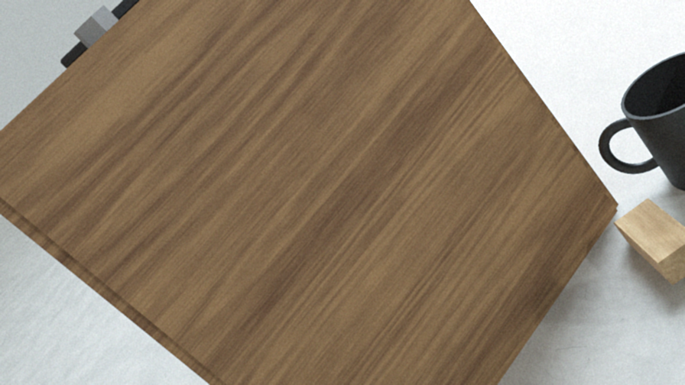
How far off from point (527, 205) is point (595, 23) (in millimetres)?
460

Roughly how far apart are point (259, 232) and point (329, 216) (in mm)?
54

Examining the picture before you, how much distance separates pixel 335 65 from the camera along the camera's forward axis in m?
0.492

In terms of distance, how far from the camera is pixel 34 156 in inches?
15.96

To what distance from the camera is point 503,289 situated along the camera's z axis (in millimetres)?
573

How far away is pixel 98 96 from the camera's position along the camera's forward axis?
420mm

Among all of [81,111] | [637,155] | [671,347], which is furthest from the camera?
[637,155]

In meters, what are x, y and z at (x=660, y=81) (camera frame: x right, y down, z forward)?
(0.277, -0.097, 0.603)

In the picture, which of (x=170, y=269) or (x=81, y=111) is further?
(x=170, y=269)

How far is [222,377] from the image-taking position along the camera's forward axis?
465 mm

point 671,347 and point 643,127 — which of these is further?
point 643,127

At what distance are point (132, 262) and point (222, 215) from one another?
6.4cm

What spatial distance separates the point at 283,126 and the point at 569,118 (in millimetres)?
446

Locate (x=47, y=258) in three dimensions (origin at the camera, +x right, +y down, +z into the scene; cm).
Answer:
(-107.0, 24.0, 250.8)

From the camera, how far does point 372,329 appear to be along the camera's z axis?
1.697 ft

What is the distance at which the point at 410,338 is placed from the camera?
0.533 m

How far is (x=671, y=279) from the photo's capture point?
0.524 metres
